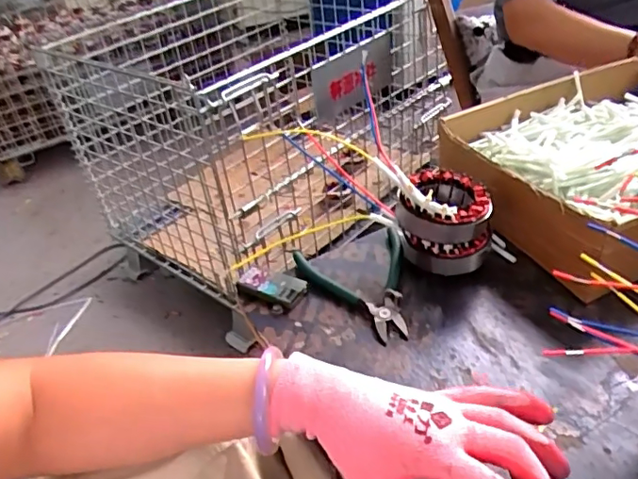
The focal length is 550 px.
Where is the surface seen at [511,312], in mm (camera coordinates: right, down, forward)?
(175, 67, 502)

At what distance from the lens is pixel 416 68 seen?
4.392ft

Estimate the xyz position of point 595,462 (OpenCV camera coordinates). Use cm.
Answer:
(19.5, 15.8, 38.9)

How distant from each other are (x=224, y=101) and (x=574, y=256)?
633 mm

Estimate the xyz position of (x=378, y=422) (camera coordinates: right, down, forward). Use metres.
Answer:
(0.036, 0.110, 0.330)

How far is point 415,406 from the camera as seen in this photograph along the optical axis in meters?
0.341

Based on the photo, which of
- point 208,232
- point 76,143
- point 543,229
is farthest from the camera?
point 76,143

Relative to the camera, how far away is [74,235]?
1.789m

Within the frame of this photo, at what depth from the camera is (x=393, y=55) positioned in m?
1.279

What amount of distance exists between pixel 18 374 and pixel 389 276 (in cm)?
33.0

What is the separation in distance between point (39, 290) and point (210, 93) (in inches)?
37.26

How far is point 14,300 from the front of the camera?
152.2 centimetres

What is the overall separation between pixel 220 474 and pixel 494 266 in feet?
1.051

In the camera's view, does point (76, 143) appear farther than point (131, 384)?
Yes

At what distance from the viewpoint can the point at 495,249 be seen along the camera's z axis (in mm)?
564

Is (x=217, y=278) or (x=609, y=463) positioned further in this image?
(x=217, y=278)

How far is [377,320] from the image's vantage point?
499 mm

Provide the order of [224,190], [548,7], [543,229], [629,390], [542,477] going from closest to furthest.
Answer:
[542,477] → [629,390] → [543,229] → [548,7] → [224,190]

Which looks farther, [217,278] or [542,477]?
[217,278]

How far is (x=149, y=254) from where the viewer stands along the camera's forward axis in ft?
4.593

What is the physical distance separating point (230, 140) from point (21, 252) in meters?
1.098

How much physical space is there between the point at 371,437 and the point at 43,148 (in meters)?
1.978

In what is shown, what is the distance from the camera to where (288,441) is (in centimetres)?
44.9
